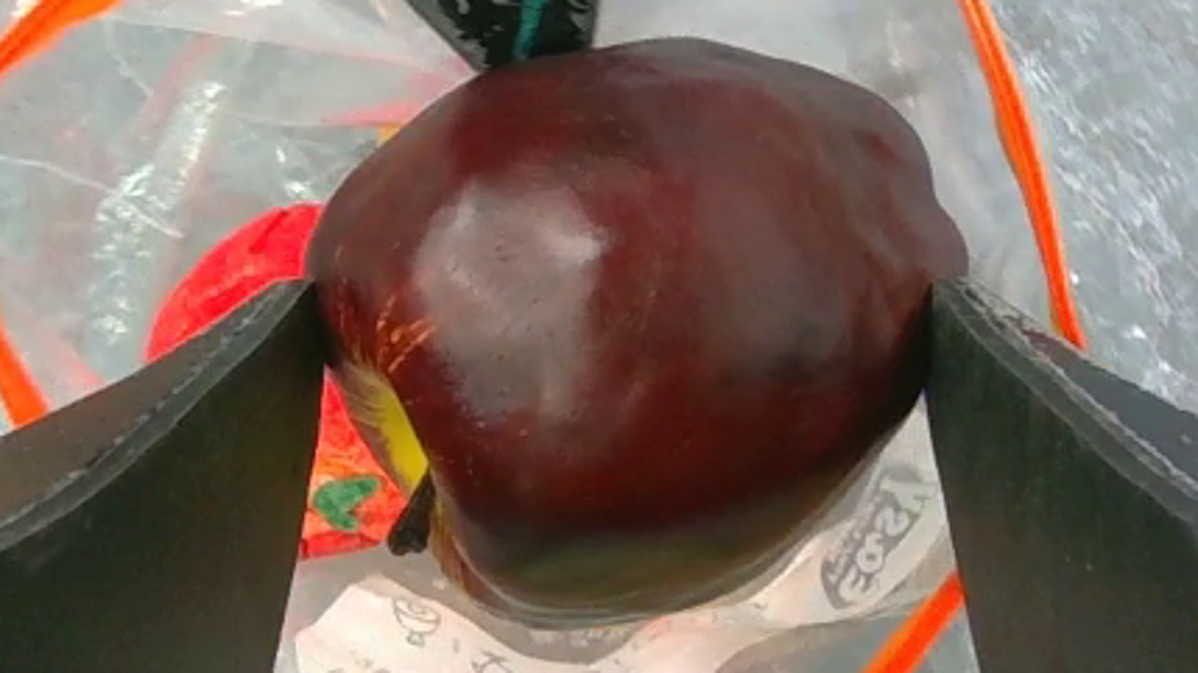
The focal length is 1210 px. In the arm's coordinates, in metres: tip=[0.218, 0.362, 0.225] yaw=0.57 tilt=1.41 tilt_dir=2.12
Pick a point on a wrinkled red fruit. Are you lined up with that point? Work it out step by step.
Wrinkled red fruit: pixel (632, 252)
Where the gripper would land if lowered straight down: (626, 301)
Gap right in the image ≈ -0.002 m
Gap up in the image ≈ -0.006 m, after correcting for the viewing angle (in raw pixels, the point is above the landing spot)
Image right, in the arm's axes = (cos(yaw), sin(yaw)) = (cos(0.57), sin(0.57)) = (0.842, 0.540)
Image up, in the arm's axes = (-sin(yaw), cos(yaw)) = (-0.540, 0.842)
Move = gap right · image right + gap up · image up = -0.002 · (0.842, 0.540) + (-0.006) · (-0.540, 0.842) = (0.002, -0.006) m
Goal = tip + move = (0.218, 0.362) + (0.002, -0.006) = (0.220, 0.356) m
Distance to move = √(0.002² + (-0.006)²) = 0.006 m
Lined up (within 0.02 m)? 0.006 < 0.02, so yes
